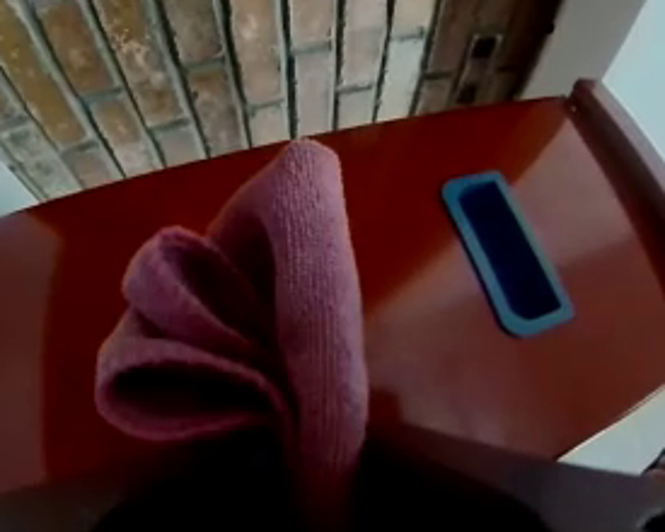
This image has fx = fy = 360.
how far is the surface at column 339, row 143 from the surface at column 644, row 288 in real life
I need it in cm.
16.7 centimetres.
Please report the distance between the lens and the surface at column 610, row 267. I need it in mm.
153 millimetres.
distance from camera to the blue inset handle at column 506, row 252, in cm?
15.2 centimetres.
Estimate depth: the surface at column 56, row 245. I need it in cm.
14.6 centimetres.
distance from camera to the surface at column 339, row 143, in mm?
177 millimetres.
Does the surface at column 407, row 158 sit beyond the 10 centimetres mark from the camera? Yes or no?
Yes.
